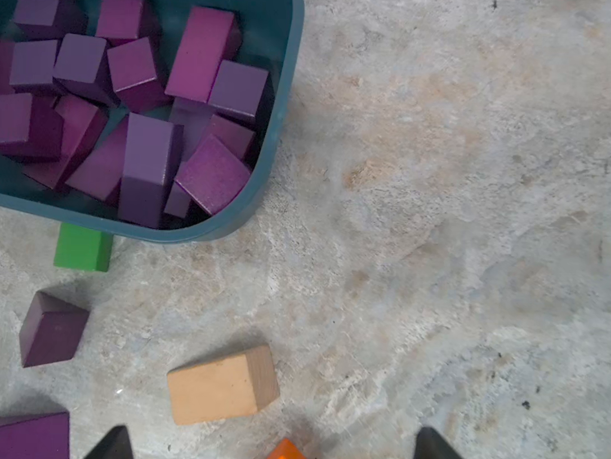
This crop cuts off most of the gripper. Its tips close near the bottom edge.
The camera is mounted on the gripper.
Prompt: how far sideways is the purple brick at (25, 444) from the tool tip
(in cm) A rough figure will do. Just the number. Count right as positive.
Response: -15

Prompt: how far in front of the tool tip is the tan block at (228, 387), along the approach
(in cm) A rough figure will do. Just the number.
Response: 9

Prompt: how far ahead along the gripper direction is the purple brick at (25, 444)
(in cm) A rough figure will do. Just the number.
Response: 8

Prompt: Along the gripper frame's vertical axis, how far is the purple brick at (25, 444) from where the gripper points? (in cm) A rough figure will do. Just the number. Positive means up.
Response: -12

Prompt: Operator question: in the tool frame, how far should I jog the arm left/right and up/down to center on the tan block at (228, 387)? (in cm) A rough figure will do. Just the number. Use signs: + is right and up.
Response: (-3, -8)

